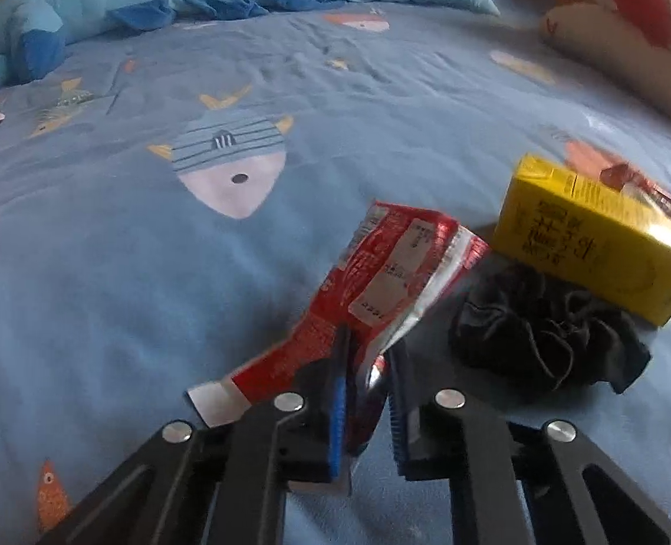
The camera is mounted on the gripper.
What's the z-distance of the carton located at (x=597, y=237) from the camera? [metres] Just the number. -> 0.143
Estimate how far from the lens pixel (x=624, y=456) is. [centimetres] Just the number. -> 10.3
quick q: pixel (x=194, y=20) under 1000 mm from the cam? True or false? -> true
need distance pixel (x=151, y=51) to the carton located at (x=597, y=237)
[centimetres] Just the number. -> 68.0
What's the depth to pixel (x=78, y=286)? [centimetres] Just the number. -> 16.3
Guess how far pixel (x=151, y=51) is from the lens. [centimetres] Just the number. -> 48.9
